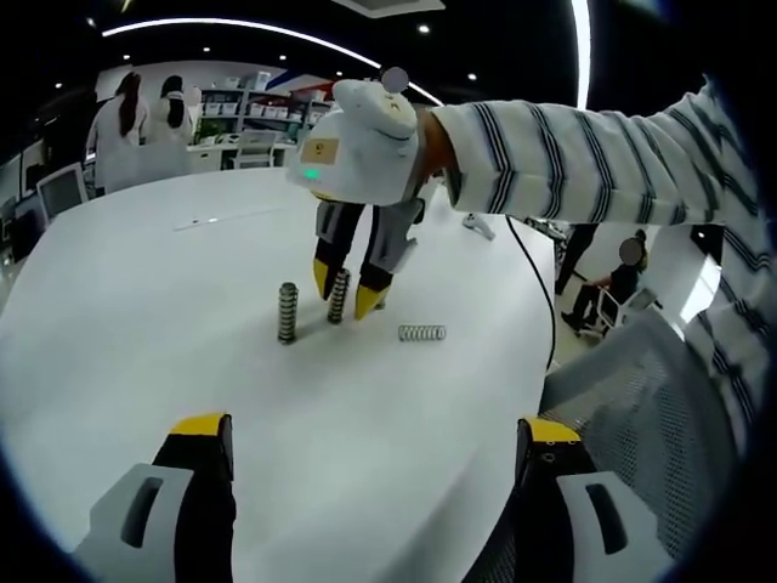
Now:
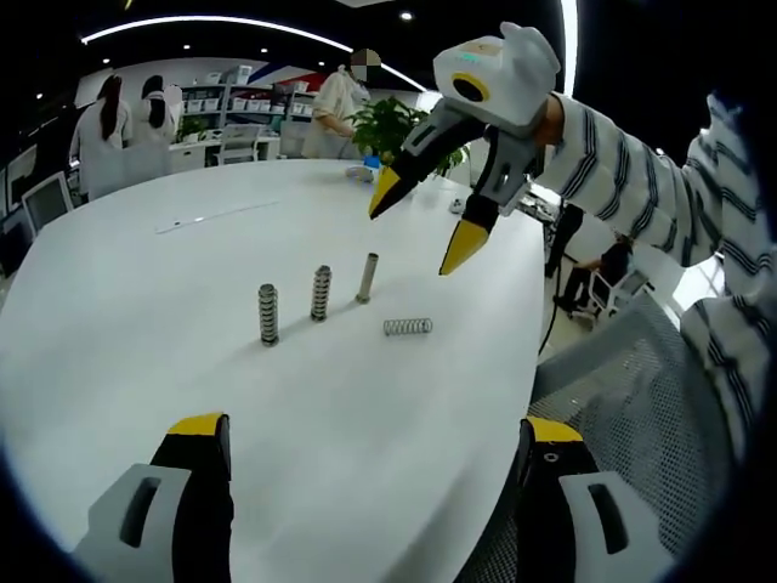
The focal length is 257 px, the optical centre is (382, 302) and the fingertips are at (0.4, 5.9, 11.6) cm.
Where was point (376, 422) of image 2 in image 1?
[388, 423]
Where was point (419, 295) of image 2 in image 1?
[435, 303]
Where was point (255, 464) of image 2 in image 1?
[259, 461]
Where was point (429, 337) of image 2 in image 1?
[442, 343]
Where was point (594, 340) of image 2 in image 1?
[600, 352]
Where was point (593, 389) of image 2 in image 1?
[599, 399]
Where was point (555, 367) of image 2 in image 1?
[563, 378]
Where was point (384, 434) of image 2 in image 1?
[394, 435]
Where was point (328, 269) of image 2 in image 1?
[347, 271]
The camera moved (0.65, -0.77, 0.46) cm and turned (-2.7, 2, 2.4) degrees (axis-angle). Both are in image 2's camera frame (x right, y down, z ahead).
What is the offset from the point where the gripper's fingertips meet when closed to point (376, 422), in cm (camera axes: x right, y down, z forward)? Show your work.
Same point in image 1: (388, 423)
Lens distortion: small
Corrected for the turn = (388, 423) rotated by (2.7, -2, -2.4) degrees = (384, 408)
Parallax in y = 408 − 422 = -14 px
Pixels from centre = 408 − 302 = 106 px
Depth = (focal length × move down − pixels from centre × move ahead) ÷ parallax = (257 × (-0.77) − 106 × 0.46) ÷ (-14) = (-197.89 − 48.76) ÷ (-14) = -246.65 ÷ (-14) = 17.6 cm
Right of the camera ≈ -0.4 cm
Down from the camera ≈ 8.9 cm
From the fingertips = (right, down, depth) − fingertips = (-0.4, 8.9, 17.6) − (0.4, 5.9, 11.6) = (-0.8, 3.0, 6.0) cm
If I closed now, would that point be between the fingertips? no
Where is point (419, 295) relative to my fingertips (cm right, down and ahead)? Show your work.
Same point in image 1: (435, 303)
Lens distortion: small
Corrected for the turn = (435, 303) rotated by (2.7, -2, -2.4) degrees = (426, 289)
Parallax in x = 426 − 419 = 7 px, too small to triangulate
Estimated depth ≈ 33.7 cm
Right of the camera = (x − centre x) × depth ÷ focal length = (419 − 382) × 33.7 ÷ 257 = 4.9 cm
Down from the camera = (y − centre y) × depth ÷ focal length = (295 − 302) × 33.7 ÷ 257 = -0.9 cm
From the fingertips = (right, down, depth) − fingertips = (4.9, -0.9, 33.7) − (0.4, 5.9, 11.6) = (4.5, -6.8, 22.1) cm
If I closed now, would that point be between the fingertips? no
